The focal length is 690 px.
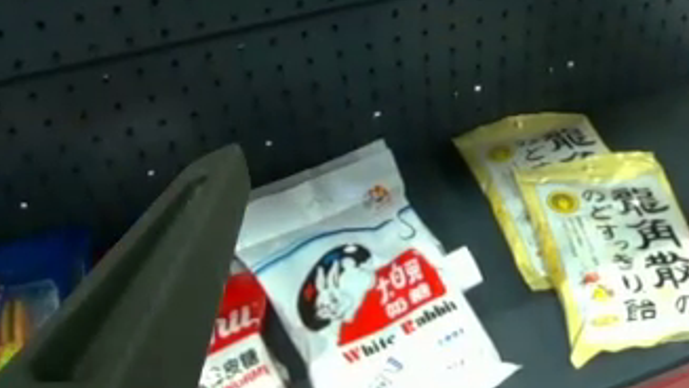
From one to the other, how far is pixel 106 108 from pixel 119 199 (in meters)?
0.089

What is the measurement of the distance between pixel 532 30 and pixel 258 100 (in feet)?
0.811

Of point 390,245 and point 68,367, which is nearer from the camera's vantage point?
point 68,367

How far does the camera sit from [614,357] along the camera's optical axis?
48.1 centimetres

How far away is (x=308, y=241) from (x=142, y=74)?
17.4cm

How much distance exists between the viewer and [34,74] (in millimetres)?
528

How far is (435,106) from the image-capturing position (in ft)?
2.070

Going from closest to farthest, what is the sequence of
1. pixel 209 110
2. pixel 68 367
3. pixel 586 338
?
pixel 68 367
pixel 586 338
pixel 209 110

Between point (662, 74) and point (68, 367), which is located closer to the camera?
point (68, 367)

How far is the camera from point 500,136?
641mm

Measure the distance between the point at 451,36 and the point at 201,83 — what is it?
20.8cm

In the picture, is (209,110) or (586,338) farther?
(209,110)

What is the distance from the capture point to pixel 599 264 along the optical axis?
508 mm

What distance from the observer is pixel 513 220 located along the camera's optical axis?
569 mm

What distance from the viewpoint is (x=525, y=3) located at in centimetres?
58.4

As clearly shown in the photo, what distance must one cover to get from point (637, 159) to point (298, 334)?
0.335 meters

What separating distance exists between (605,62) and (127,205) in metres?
0.456

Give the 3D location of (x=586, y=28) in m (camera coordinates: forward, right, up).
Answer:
(0.617, 0.226, 0.155)

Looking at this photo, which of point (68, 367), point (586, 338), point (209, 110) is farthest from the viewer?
point (209, 110)

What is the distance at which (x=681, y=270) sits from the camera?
0.503m

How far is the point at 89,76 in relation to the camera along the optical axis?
0.539 meters

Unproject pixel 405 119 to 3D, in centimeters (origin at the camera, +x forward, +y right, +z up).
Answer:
(63.1, 5.8, 6.8)

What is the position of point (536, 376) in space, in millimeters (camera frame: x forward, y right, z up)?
(482, 139, -132)
